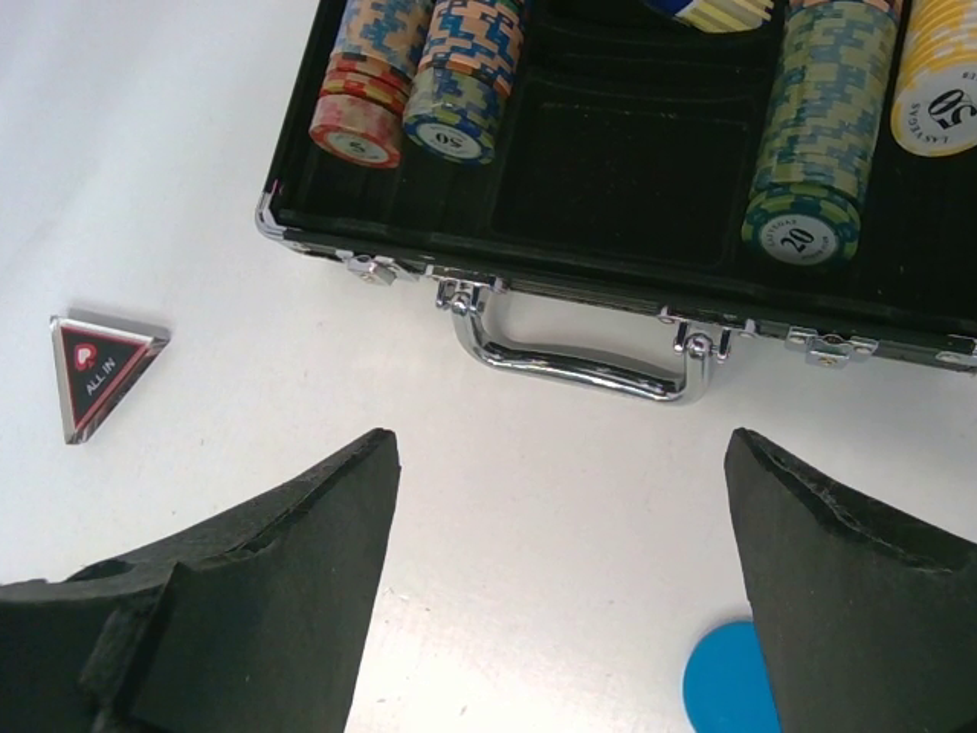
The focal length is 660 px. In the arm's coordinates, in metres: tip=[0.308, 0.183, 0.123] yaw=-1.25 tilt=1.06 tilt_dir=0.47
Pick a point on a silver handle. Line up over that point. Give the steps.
Silver handle: pixel (606, 373)
Going straight down, the gripper lands at: (641, 450)
Error right in the image ≈ -0.013 m
Error up in the image ≈ 0.031 m
Image right, in the arm's axes = (cos(yaw), sin(yaw)) = (cos(-1.25), sin(-1.25)) = (0.315, -0.949)
Image up, in the arm's axes = (-sin(yaw), cos(yaw)) = (0.949, 0.315)
Move = error right × image right + error up × image up = -0.013 × (0.315, -0.949) + 0.031 × (0.949, 0.315) = (0.025, 0.022) m
New position = tip + move = (0.308, 0.183) + (0.025, 0.022) = (0.333, 0.205) m
Length of the move = √(0.025² + 0.022²) = 0.033 m
Lined up already (within 0.02 m)? 0.033 ≥ 0.02, so no
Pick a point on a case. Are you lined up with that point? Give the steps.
Case: pixel (594, 222)
Going straight down, the gripper lands at: (641, 450)
Error right in the image ≈ -0.017 m
Error up in the image ≈ 0.092 m
Image right, in the arm's axes = (cos(yaw), sin(yaw)) = (cos(-1.25), sin(-1.25)) = (0.315, -0.949)
Image up, in the arm's axes = (-sin(yaw), cos(yaw)) = (0.949, 0.315)
Move = error right × image right + error up × image up = -0.017 × (0.315, -0.949) + 0.092 × (0.949, 0.315) = (0.082, 0.045) m
New position = tip + move = (0.308, 0.183) + (0.082, 0.045) = (0.390, 0.228) m
Length of the move = √(0.082² + 0.045²) = 0.094 m
Lined up (within 0.02 m)? 0.094 ≥ 0.02, so no
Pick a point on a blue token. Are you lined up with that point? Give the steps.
Blue token: pixel (728, 701)
Going straight down, the gripper lands at: (641, 450)
Error right in the image ≈ 0.031 m
Error up in the image ≈ -0.093 m
Image right, in the arm's axes = (cos(yaw), sin(yaw)) = (cos(-1.25), sin(-1.25)) = (0.315, -0.949)
Image up, in the arm's axes = (-sin(yaw), cos(yaw)) = (0.949, 0.315)
Move = error right × image right + error up × image up = 0.031 × (0.315, -0.949) + (-0.093) × (0.949, 0.315) = (-0.078, -0.059) m
New position = tip + move = (0.308, 0.183) + (-0.078, -0.059) = (0.230, 0.124) m
Length of the move = √((-0.078)² + (-0.059)²) = 0.098 m
Lined up (within 0.02 m)? 0.098 ≥ 0.02, so no
